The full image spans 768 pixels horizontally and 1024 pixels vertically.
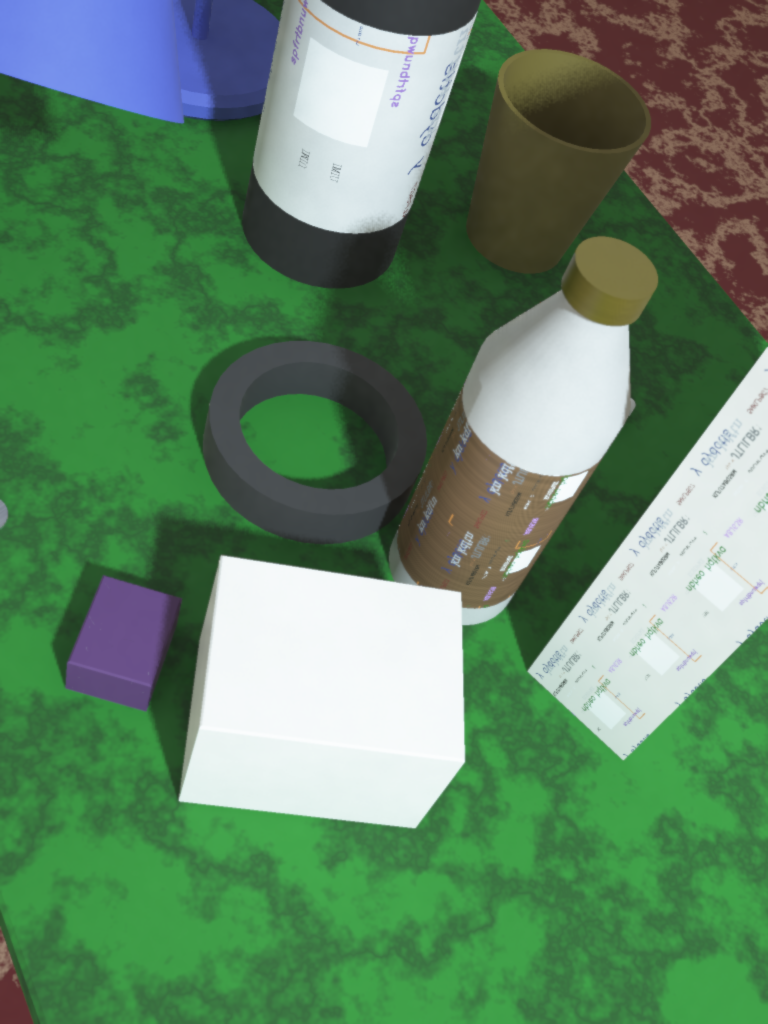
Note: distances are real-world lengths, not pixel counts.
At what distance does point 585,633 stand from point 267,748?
14.7cm

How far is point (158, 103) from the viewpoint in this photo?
0.40 meters

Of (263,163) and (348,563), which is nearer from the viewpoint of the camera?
(348,563)

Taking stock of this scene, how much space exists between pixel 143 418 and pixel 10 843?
209 millimetres

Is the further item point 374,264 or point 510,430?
point 374,264

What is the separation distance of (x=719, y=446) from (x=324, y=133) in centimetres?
27.1

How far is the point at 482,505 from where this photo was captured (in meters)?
0.46

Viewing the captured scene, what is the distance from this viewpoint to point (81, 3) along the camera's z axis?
370mm

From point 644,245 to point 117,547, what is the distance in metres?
0.40

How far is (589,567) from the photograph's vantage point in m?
0.57

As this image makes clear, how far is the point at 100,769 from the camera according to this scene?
0.45 m

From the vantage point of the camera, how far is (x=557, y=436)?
1.386 feet

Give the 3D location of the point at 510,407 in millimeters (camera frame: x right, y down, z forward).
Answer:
(46, -38, 423)

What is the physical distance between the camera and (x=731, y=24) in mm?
2735

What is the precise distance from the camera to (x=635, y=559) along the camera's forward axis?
1.445ft

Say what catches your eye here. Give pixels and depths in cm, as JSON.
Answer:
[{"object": "cup", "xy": [546, 171], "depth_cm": 61.3}, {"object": "bottle", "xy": [526, 433], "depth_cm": 42.4}]

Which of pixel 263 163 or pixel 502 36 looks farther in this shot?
pixel 502 36

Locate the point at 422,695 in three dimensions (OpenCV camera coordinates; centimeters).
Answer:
(1.4, 6.7, 42.6)
